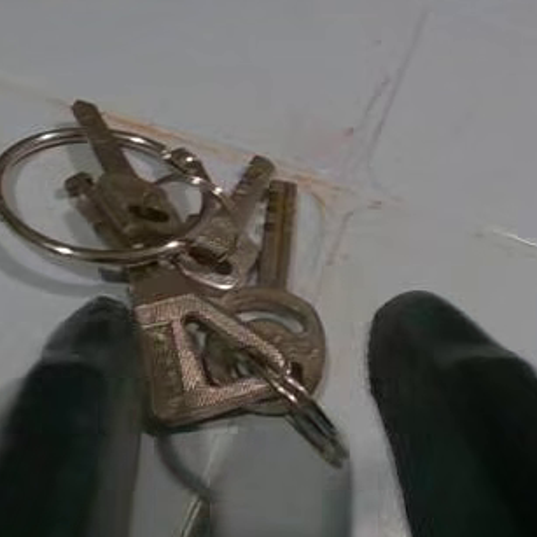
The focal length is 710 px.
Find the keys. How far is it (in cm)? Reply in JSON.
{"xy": [174, 284], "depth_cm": 12.4}
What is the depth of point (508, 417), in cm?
6.9
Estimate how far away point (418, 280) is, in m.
0.14
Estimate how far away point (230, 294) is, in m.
0.13
